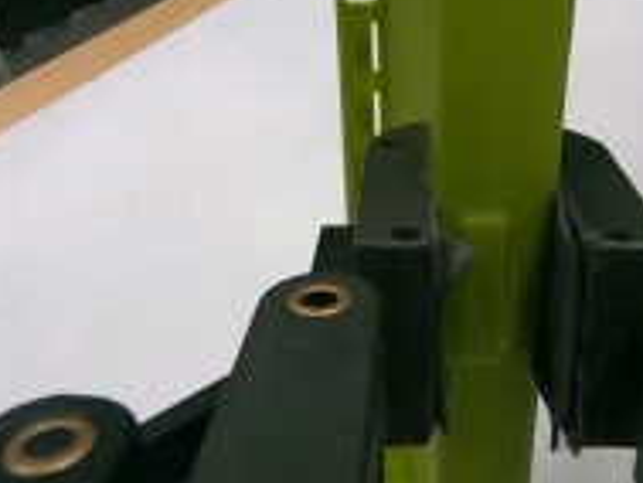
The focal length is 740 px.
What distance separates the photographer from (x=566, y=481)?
0.21m

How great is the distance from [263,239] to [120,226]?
7.2 cm

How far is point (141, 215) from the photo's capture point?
351mm

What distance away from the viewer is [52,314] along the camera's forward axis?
0.31 meters

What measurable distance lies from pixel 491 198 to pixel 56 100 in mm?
421

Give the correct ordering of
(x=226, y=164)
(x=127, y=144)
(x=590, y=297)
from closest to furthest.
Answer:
(x=590, y=297) → (x=226, y=164) → (x=127, y=144)

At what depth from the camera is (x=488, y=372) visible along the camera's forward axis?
0.10 m

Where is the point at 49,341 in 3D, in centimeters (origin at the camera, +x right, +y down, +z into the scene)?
(-10.0, 3.7, 29.7)

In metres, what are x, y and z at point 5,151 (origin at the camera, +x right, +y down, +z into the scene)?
(-0.168, -0.049, 0.425)

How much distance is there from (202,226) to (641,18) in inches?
11.41

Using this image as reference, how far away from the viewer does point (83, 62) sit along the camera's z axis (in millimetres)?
551

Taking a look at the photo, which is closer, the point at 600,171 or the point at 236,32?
the point at 600,171

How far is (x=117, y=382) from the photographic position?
0.894 ft

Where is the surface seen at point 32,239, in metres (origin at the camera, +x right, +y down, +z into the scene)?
(-0.127, -0.001, 0.352)

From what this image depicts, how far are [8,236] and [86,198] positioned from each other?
37 mm

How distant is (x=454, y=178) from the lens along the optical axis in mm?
89

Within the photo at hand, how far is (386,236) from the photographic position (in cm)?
8.3

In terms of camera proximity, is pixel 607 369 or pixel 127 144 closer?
pixel 607 369

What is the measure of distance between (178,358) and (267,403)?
218 millimetres

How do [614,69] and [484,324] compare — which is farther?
[614,69]

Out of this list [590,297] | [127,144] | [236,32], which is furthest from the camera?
[236,32]

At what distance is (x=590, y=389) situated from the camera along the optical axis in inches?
3.35
